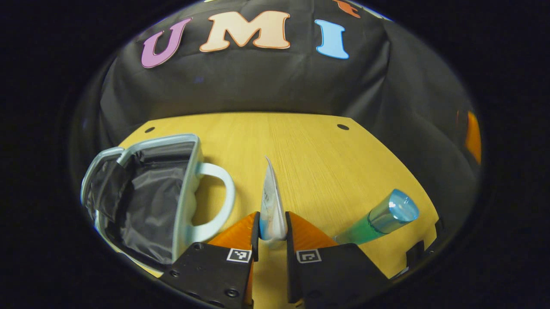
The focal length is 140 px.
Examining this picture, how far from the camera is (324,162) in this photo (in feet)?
1.121

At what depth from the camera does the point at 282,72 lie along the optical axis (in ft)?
1.609

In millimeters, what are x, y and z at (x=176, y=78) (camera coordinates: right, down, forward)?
(-442, -388, 407)

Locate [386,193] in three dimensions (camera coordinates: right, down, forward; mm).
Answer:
(282, 112, 254)

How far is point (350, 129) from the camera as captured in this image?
1.783ft

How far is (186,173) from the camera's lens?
0.598ft

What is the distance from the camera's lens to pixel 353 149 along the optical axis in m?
0.405

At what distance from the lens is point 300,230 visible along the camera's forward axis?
9.6cm

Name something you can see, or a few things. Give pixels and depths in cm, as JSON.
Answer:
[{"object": "blue cap", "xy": [381, 217], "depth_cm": 8.3}, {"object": "wooden table", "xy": [310, 150], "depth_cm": 38.2}, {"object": "pale blue suitcase", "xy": [189, 171], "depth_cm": 18.8}]

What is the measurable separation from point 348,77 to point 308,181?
2.083ft

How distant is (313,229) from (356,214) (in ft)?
0.607

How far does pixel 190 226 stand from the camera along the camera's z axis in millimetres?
138

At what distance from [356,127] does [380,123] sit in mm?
271

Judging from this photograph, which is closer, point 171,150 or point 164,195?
point 164,195

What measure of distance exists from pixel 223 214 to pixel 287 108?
1.922 ft

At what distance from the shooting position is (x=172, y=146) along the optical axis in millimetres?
257

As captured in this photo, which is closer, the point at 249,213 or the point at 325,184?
the point at 249,213

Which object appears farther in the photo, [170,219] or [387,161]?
[387,161]
